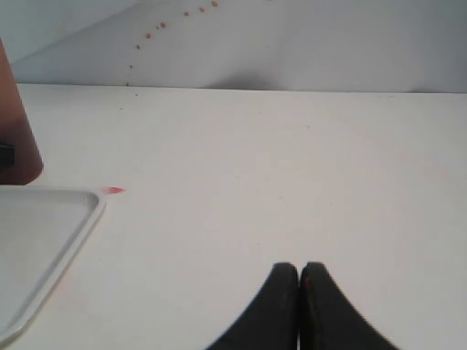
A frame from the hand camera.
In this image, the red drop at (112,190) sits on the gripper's left.
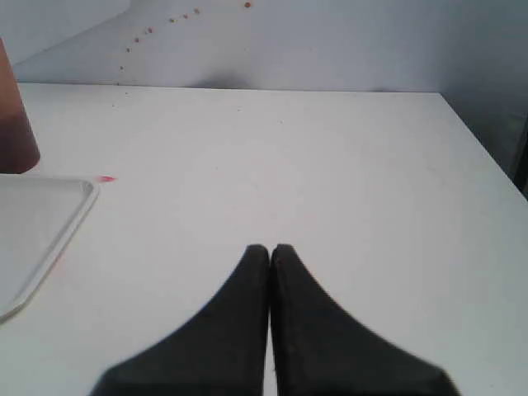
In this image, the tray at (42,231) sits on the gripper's left.
